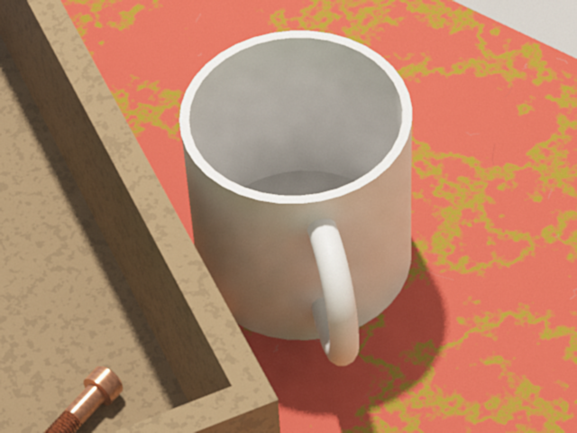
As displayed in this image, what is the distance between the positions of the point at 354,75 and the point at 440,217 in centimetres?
7.1

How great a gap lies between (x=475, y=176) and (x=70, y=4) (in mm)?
185

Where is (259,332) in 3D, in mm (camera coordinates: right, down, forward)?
(-10, 41, 804)

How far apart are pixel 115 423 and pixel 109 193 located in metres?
0.080

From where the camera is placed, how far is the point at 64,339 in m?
0.802

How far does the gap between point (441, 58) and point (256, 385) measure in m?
0.231

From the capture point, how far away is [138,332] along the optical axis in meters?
0.803

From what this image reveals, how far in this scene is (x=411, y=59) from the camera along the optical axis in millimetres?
887

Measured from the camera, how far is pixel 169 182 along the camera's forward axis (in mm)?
851

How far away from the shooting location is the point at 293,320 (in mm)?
793

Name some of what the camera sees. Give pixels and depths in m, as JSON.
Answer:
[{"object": "mug", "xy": [301, 145], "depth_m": 0.836}]

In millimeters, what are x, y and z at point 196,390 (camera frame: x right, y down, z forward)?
(-31, 58, 761)

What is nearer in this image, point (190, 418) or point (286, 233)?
point (190, 418)

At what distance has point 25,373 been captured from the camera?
794 millimetres

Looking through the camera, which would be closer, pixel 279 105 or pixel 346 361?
pixel 346 361

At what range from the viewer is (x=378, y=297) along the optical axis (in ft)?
2.623

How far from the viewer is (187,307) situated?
2.374 feet

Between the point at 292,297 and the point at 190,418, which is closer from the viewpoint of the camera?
the point at 190,418
